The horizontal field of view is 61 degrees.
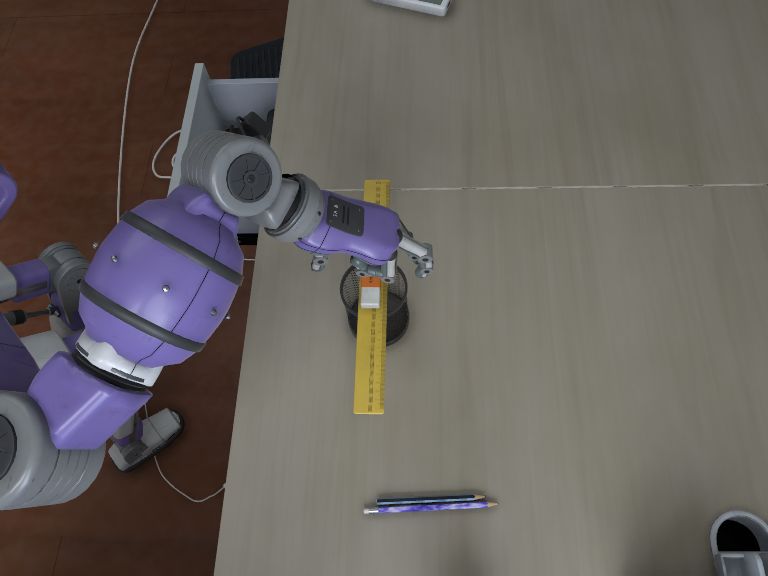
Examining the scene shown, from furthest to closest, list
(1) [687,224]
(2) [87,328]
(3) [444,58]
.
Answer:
(3) [444,58], (1) [687,224], (2) [87,328]

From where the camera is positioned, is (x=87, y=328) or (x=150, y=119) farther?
(x=150, y=119)

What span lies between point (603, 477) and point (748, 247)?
0.39 m

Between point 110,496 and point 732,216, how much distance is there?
1.42 metres

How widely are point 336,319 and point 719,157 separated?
60.8 cm

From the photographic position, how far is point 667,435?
0.78m

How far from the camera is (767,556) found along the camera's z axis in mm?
676

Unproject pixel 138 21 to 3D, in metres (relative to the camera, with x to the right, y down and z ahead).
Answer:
(-0.852, -0.925, 2.240)

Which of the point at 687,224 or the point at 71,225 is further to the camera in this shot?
the point at 71,225

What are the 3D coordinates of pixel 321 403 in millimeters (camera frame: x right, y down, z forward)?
(-79, 147, 819)

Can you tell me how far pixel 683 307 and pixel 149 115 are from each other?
5.735 ft

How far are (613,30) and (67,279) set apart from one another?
1.09 m

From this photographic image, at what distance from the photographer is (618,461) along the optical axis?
765 millimetres

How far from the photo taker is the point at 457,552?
2.401 ft

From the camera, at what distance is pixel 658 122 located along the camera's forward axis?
0.98m

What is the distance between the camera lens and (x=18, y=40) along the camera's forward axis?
223.4 cm

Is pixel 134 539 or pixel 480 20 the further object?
pixel 134 539

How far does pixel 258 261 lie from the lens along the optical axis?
3.007 ft

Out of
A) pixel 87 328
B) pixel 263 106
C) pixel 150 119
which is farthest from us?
pixel 150 119

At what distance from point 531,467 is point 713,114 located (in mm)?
617

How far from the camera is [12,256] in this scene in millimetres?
1841

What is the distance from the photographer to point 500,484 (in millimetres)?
762

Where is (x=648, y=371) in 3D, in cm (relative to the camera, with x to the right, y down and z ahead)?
(33.3, 10.5, 81.1)
